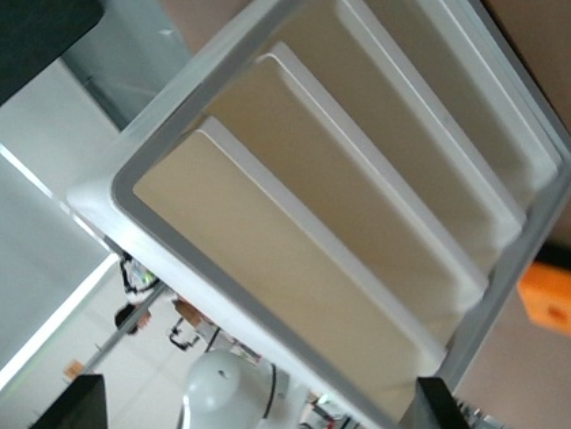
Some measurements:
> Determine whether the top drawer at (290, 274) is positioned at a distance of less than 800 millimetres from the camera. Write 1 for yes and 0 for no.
1
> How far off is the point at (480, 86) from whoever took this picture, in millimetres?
~427 millimetres
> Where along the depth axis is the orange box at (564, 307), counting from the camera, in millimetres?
~545 millimetres
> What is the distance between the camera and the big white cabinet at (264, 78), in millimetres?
~328 millimetres
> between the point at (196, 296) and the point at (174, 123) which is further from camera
the point at (196, 296)
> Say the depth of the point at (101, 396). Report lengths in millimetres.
~149 millimetres
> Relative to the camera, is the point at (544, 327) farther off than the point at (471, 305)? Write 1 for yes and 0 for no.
1
